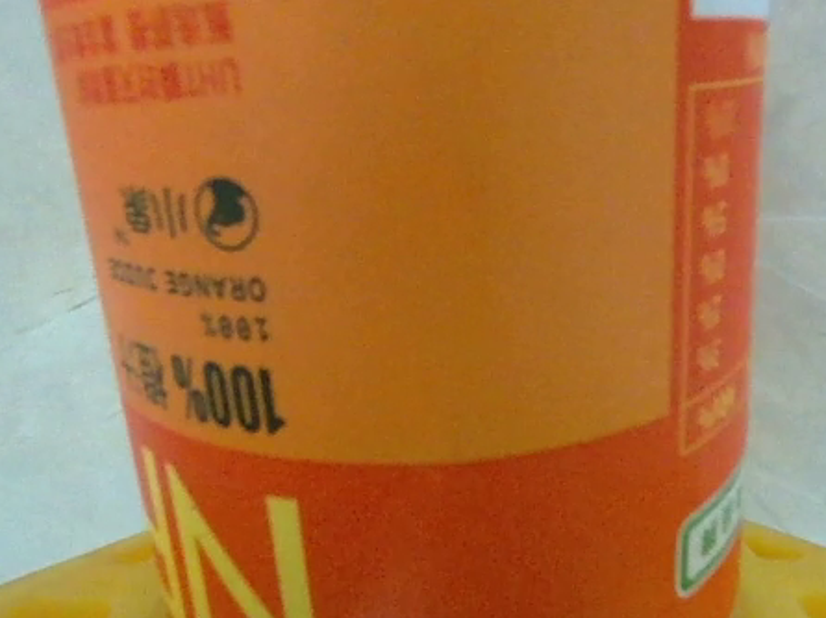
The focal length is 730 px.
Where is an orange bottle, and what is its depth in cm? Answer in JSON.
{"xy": [412, 100], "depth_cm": 4.6}
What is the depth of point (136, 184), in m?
0.053
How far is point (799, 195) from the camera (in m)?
0.119
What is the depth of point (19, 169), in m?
0.170
